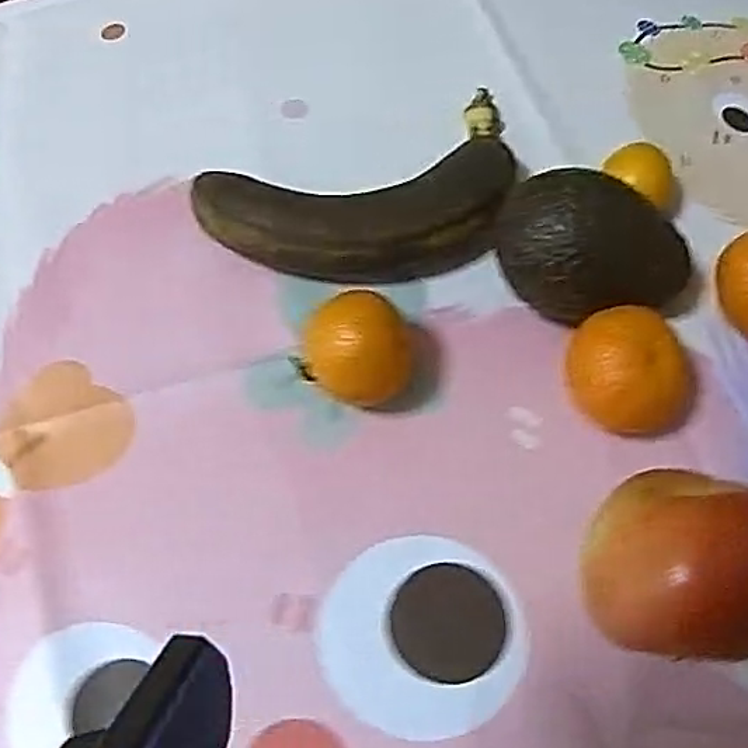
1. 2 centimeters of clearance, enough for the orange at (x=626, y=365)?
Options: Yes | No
No
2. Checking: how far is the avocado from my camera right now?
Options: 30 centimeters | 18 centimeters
30 centimeters
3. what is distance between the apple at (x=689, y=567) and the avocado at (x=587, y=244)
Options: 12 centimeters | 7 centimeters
12 centimeters
